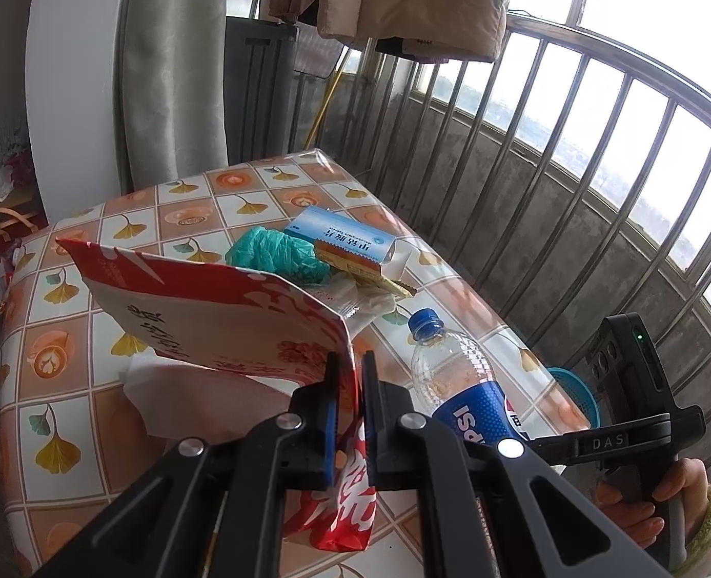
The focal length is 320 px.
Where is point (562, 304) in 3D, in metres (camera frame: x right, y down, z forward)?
(0.686, 0.053, 0.885)

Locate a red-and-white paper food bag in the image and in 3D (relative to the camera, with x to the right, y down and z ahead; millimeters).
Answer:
(227,317), at (-49, 11, 115)

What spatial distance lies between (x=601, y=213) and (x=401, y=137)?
38.26 inches

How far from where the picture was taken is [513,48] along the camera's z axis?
0.716m

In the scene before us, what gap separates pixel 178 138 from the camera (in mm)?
685

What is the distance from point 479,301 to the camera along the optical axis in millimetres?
401

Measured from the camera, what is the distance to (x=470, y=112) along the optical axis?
98.9cm

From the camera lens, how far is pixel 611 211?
2.175 ft

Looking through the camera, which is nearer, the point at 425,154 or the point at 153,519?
the point at 153,519

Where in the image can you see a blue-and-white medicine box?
(345,240)

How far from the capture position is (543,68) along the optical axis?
0.662 metres

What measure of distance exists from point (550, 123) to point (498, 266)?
1.825 feet

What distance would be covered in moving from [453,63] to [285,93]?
0.678 m

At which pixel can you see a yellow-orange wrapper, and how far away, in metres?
(366, 271), 0.277 metres

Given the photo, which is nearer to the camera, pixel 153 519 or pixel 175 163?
pixel 153 519

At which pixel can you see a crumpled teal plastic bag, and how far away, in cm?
(273,256), 30.8 cm

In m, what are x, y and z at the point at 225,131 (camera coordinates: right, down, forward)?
(-0.387, -0.470, 0.798)

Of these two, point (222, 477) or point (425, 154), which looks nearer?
point (222, 477)

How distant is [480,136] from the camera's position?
99.4cm

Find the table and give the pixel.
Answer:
[68,445]

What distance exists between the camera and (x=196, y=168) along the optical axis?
77.3cm

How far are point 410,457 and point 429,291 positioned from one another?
0.331 metres
